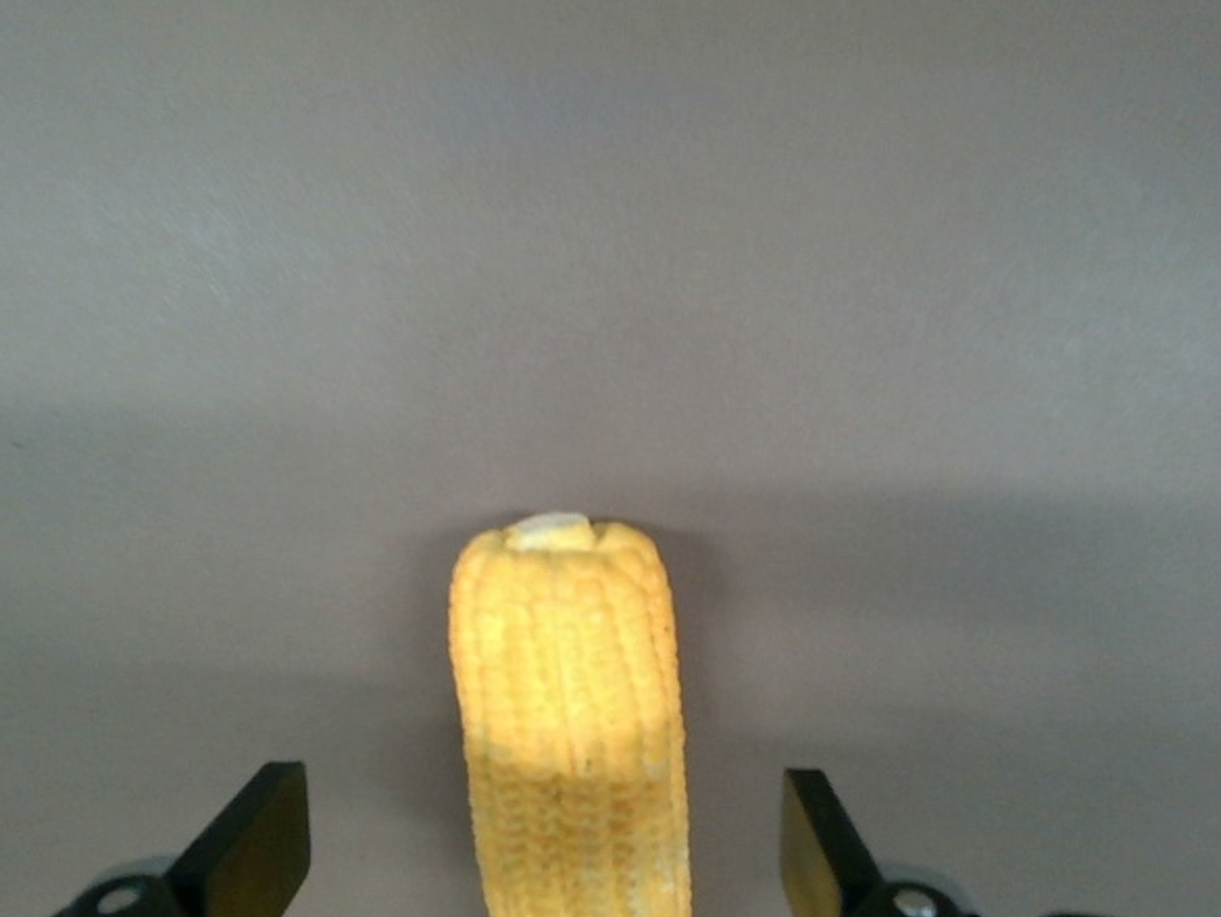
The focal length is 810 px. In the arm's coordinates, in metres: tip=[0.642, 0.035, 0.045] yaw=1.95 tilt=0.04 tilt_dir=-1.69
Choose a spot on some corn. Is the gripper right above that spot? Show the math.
Corn: at (569, 740)
Where the gripper would land: (553, 782)
Error right in the picture: about 0.004 m
Error up in the picture: about 0.009 m
Picture right, in the arm's axes = (cos(yaw), sin(yaw)) = (cos(1.95), sin(1.95)) = (-0.370, 0.929)
Picture up, in the arm's axes = (-sin(yaw), cos(yaw)) = (-0.929, -0.370)
Move = error right * picture right + error up * picture up = 0.004 * (-0.370, 0.929) + 0.009 * (-0.929, -0.370) = (-0.010, 0.000) m
New position = tip + move = (0.642, 0.035) + (-0.010, 0.000) = (0.632, 0.035) m
Distance to move = sqrt((-0.010)^2 + 0.000^2) = 0.010 m
Lined up (within 0.02 m)? 0.010 < 0.02, so yes
